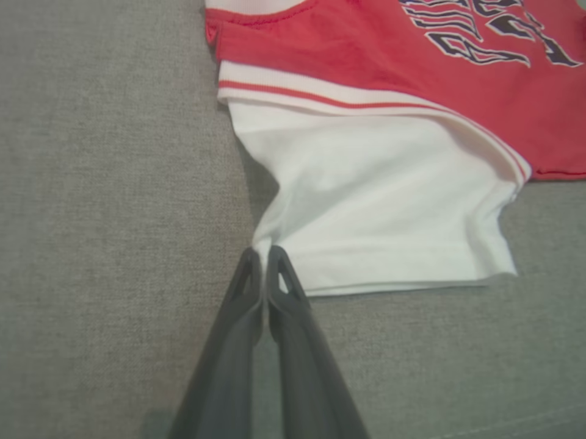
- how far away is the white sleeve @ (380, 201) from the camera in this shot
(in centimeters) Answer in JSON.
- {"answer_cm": 13.6}
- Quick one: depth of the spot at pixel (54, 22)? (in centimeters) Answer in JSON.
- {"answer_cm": 14.0}
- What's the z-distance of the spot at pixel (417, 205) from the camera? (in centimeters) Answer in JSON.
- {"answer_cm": 14.1}
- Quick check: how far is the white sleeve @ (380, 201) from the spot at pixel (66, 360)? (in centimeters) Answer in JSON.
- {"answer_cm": 13.3}
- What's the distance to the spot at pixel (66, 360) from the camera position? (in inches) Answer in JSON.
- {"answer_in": 3.5}
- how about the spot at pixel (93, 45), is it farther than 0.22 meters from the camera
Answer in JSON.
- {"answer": false}
